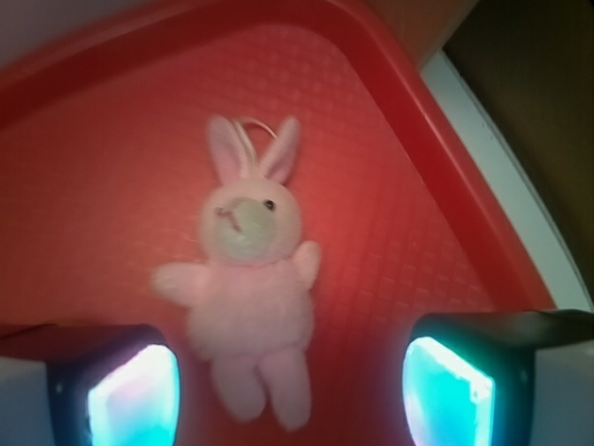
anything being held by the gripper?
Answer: No, the gripper isn't holding anything.
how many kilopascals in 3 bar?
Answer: 3 bar is 300 kilopascals.
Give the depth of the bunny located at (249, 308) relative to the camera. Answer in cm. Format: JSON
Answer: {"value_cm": 9.5}
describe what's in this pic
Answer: A pink plush bunny with a loop by its ears lies on a red textured tray, with two glowing blue-green gripper fingers at the bottom corners.
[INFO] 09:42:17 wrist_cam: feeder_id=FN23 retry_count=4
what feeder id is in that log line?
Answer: The feeder id is FN23.
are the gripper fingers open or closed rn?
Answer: The gripper fingers are open, with a wide gap between them.
